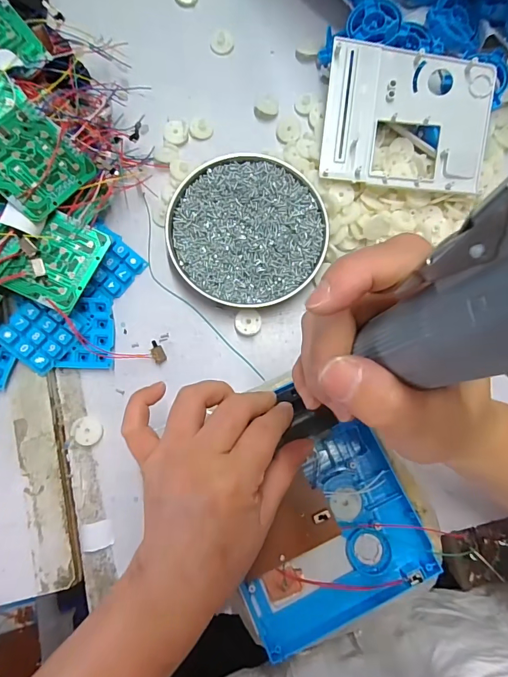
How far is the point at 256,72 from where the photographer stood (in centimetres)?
39.3

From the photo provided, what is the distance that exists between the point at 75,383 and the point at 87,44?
296mm

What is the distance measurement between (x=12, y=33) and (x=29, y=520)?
1.291ft

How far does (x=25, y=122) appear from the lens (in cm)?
30.0

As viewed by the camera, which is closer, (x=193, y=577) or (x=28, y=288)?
(x=193, y=577)

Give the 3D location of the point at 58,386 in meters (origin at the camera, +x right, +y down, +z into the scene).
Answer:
(-0.166, 0.041, 0.332)

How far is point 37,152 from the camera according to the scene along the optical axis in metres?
0.303

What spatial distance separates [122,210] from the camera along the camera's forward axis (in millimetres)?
359

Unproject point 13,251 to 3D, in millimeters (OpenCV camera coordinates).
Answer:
(-184, -66, 299)

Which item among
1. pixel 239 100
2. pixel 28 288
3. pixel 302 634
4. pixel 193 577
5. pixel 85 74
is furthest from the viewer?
pixel 239 100

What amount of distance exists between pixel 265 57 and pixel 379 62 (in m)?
0.120

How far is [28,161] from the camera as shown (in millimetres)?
299

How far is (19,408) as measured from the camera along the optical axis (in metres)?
0.318

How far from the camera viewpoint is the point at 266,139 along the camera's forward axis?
1.229 feet

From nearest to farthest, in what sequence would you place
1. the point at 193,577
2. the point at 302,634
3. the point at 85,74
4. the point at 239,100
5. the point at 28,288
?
the point at 193,577
the point at 302,634
the point at 28,288
the point at 85,74
the point at 239,100

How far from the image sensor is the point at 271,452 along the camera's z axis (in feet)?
0.760

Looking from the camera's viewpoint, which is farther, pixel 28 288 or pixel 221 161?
pixel 221 161

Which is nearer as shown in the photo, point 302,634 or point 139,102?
point 302,634

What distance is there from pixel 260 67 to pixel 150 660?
19.26 inches

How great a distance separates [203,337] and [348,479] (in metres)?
0.165

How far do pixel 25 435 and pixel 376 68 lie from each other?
0.429 m

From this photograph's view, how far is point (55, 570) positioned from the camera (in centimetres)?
30.0

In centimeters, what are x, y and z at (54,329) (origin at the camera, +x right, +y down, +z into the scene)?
(-16.3, -0.7, 31.9)
